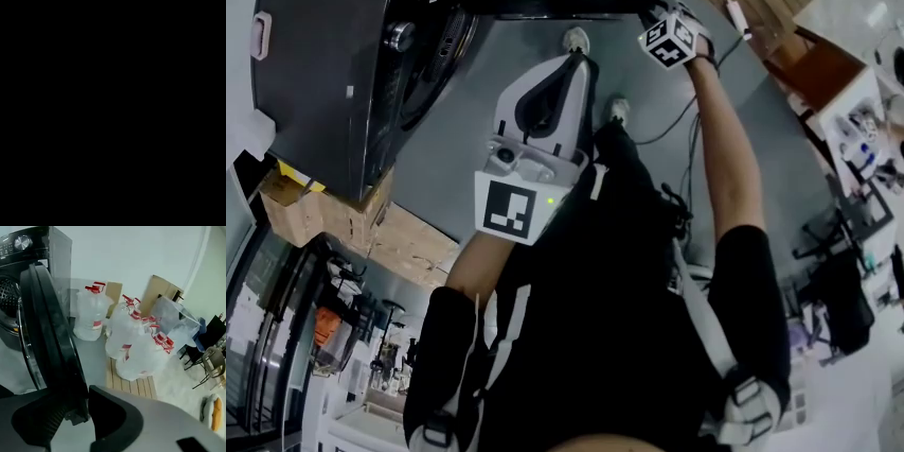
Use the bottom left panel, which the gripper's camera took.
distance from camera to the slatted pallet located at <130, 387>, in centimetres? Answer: 83.7 cm
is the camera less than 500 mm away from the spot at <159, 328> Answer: no
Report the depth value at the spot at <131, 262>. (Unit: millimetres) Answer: 899 mm
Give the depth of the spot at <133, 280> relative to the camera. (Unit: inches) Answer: 41.6 in
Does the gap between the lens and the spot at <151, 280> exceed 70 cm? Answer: yes
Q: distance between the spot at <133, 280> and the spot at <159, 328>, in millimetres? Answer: 646 mm
